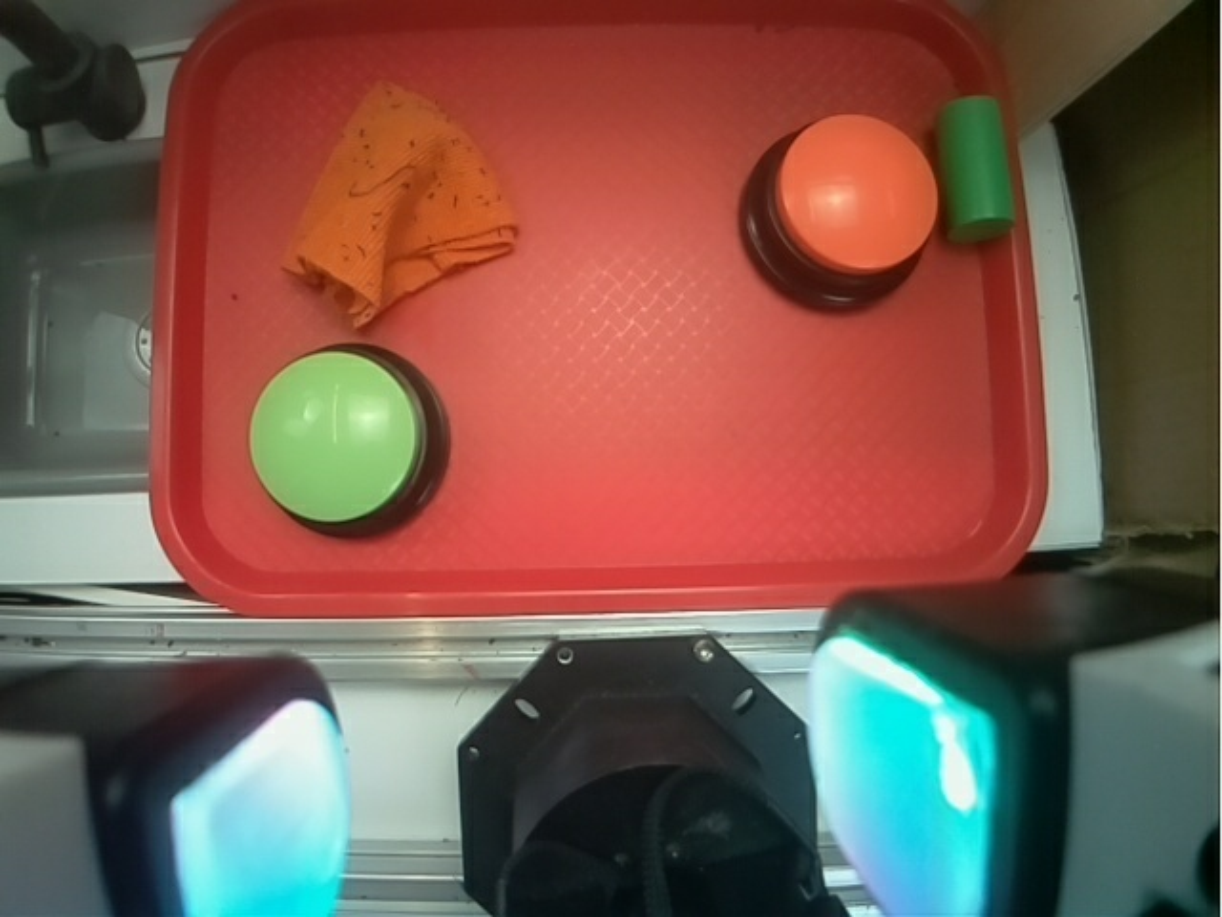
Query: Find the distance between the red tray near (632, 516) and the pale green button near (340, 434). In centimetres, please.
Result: About 13.5 centimetres
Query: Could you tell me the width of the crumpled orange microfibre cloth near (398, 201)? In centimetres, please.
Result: About 9.9 centimetres
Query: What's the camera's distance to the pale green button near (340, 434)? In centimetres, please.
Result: About 26.1 centimetres
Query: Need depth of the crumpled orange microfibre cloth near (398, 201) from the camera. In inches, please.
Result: About 10.8 inches
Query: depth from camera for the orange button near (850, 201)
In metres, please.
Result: About 0.268 metres
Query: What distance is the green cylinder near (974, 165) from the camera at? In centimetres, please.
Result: About 28.1 centimetres
